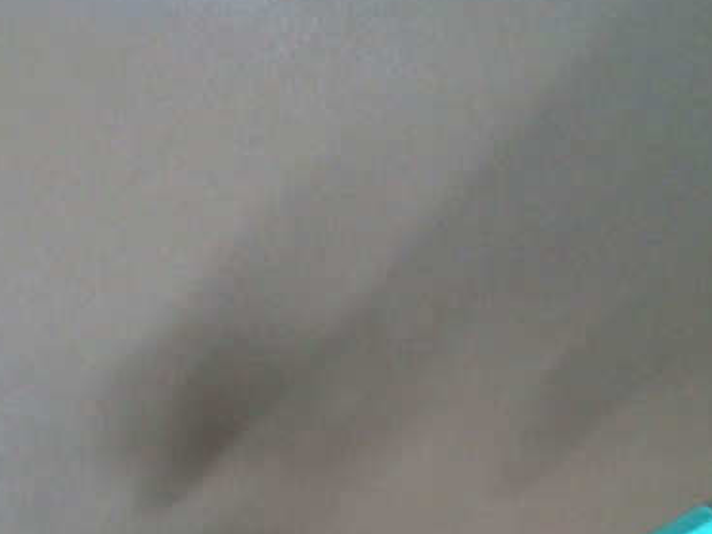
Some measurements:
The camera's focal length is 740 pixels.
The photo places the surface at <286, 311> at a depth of 0.19 metres.
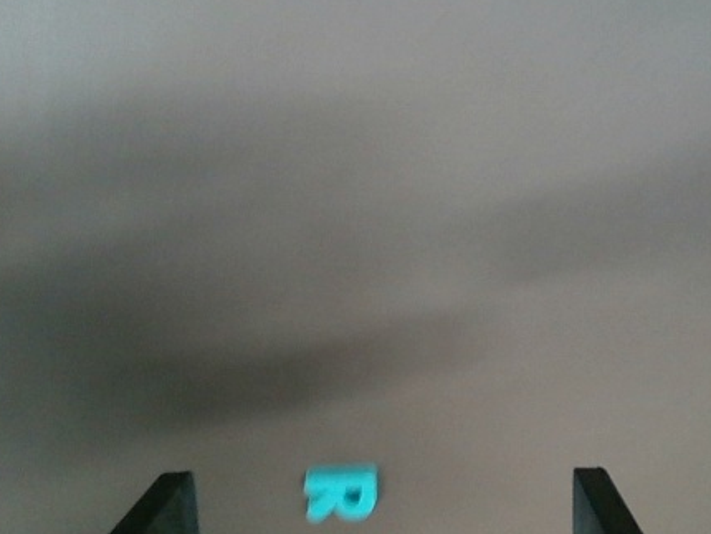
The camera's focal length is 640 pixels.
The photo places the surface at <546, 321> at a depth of 0.28 metres.
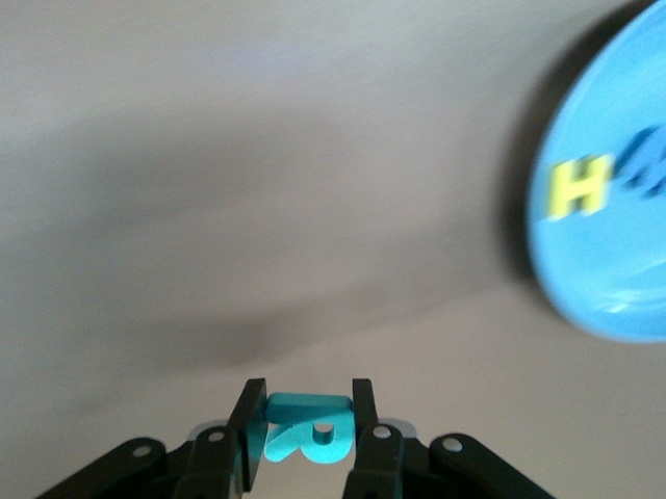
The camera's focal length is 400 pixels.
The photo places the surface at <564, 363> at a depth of 0.27 metres.
